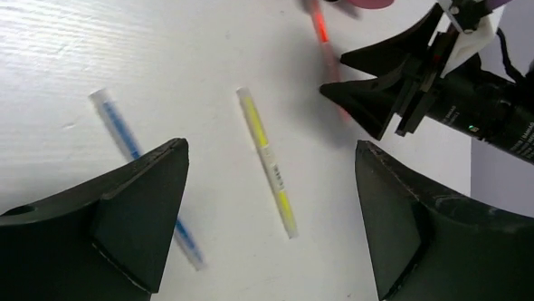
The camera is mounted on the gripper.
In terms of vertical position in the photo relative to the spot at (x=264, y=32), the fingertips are further down.
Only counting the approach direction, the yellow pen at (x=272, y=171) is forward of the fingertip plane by 8 cm.
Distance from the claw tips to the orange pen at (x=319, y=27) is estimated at 25 cm.
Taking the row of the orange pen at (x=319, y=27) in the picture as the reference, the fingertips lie below it.
